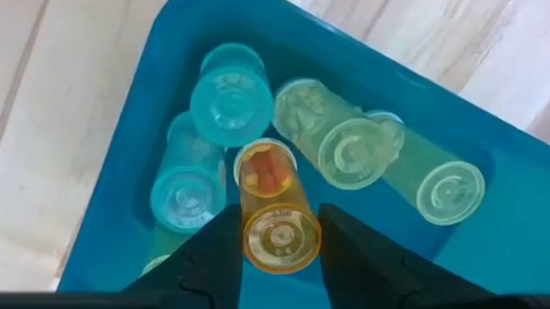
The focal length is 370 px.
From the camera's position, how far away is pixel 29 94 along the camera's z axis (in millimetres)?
147

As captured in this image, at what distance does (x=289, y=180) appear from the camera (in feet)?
0.366

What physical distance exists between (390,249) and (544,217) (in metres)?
0.152

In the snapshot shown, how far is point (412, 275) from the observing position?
2.63 inches

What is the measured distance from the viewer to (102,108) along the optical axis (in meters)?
0.154

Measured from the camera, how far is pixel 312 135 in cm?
11.7

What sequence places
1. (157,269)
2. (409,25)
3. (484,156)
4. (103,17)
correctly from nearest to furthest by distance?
1. (157,269)
2. (103,17)
3. (409,25)
4. (484,156)

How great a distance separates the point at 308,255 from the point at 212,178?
1.35 inches

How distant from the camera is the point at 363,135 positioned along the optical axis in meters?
0.109

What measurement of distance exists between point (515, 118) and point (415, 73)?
60mm

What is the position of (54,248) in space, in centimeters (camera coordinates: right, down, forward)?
(-11.0, 4.7, 17.5)

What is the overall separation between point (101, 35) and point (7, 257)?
0.121 meters

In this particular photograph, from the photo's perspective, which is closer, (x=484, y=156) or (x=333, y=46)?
(x=333, y=46)

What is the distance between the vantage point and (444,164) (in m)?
0.119

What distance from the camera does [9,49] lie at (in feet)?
0.457

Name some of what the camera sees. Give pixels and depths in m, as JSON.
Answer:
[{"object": "orange pill bottle", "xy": [277, 221], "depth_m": 0.099}]

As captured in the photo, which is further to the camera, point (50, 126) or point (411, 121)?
point (411, 121)

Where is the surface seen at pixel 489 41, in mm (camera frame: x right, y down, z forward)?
(96, -51, 173)
